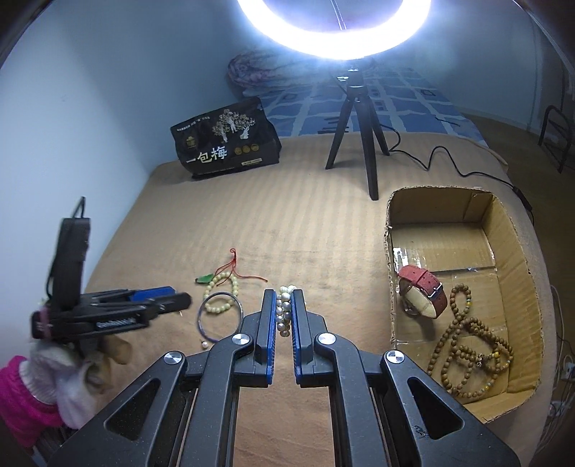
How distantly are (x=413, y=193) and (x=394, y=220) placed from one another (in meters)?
0.050

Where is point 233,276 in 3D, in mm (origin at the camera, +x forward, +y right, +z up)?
(312, -71, -54)

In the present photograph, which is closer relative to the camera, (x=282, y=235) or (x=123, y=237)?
(x=282, y=235)

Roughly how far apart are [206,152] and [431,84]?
102.4cm

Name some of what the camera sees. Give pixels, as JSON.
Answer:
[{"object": "cardboard box", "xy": [504, 239]}]

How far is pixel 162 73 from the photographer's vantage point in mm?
568

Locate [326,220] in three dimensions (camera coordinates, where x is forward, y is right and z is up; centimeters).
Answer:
(32.8, 6.5, 2.7)

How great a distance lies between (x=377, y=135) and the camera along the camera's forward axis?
0.353 m

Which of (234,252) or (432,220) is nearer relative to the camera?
(432,220)

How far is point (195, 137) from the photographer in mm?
441

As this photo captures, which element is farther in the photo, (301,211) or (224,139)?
(224,139)

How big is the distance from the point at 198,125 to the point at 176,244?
264mm

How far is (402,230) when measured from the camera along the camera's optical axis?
0.270m

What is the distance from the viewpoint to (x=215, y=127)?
1.375ft

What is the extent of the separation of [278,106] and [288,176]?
506 millimetres

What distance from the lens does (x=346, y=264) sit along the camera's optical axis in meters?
0.272

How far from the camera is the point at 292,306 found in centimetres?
10.4

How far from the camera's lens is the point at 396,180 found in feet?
1.112
